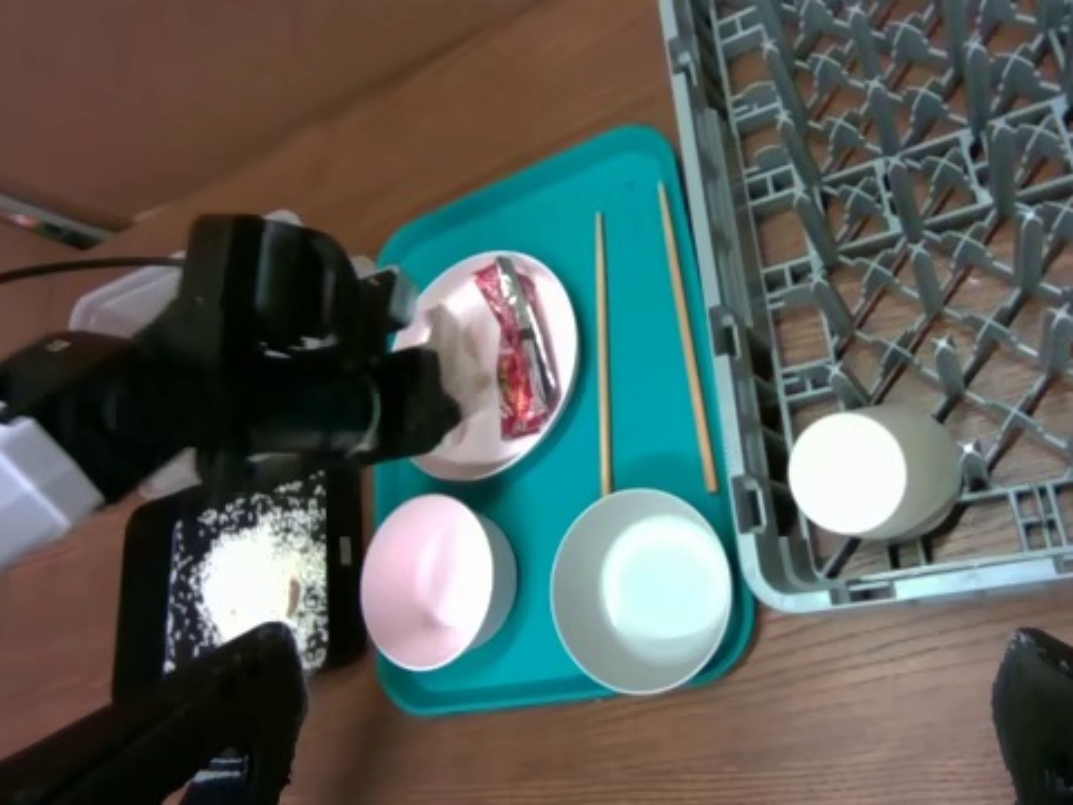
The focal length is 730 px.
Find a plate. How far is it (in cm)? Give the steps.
Pixel: (477, 455)
Opposite edges: (475, 255), (505, 468)
Apparent span = √((505 − 475)² + (468 − 255)²) = 215 px
Physical span ≈ 17.8 cm
Depth = focal length × physical span / apparent span = 730 × 17.8 / 215 = 60.4 cm
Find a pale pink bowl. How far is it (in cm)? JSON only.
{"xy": [441, 578], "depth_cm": 54.4}
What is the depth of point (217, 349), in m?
0.337
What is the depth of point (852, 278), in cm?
46.6
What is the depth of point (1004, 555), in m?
0.391
